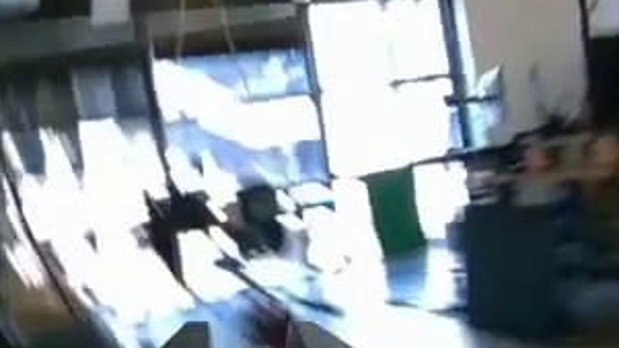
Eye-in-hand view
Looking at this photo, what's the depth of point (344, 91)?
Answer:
4.16 m, roughly.
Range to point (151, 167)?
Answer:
3.78 m, roughly.
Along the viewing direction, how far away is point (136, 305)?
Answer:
Roughly 3.67 m.
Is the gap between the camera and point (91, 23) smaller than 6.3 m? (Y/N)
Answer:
Y
